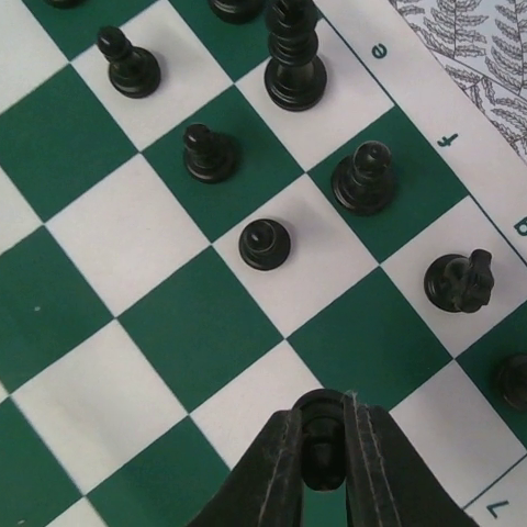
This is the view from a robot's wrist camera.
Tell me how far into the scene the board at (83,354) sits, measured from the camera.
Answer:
14.2 cm.
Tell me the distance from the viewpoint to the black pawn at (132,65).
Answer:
13.7 cm.
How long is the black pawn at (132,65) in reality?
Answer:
2.1 cm.
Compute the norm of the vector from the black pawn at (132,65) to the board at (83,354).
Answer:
8.7 cm.
